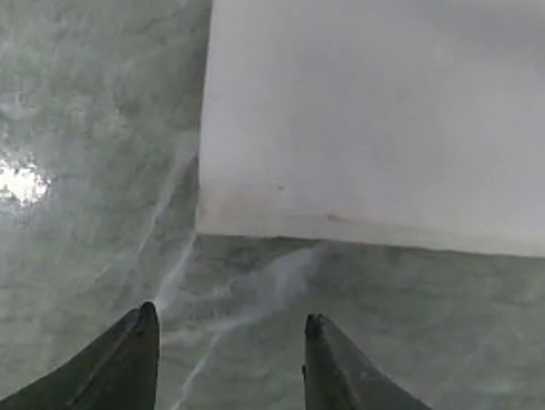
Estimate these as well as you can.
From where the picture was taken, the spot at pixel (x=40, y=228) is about 7.4 in away.
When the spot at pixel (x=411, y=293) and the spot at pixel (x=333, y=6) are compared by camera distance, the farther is the spot at pixel (x=411, y=293).
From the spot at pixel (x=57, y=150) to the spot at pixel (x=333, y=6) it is 3.0 in.
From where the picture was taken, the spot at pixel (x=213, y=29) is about 7.0 in away.
